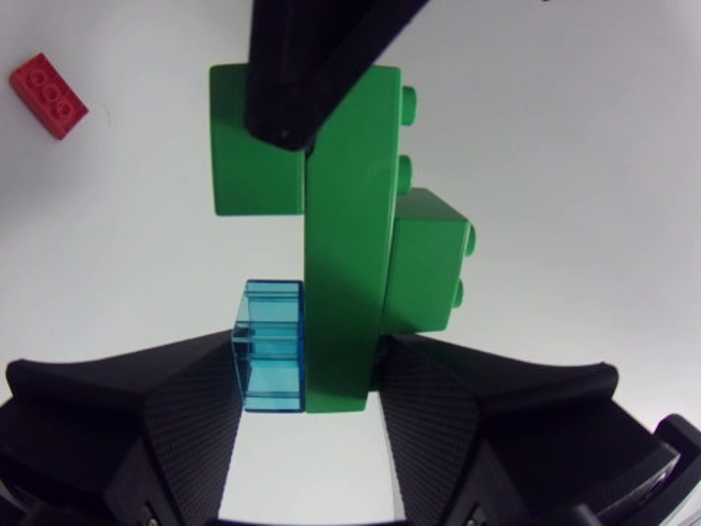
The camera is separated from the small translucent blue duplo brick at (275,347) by 10.9 cm.
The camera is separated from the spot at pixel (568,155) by 57.0 cm.
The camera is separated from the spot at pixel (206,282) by 27.8 cm.
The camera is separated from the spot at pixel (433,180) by 66.6 cm.
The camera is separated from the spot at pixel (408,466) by 9.2 cm.
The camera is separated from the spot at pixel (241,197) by 8.9 cm.
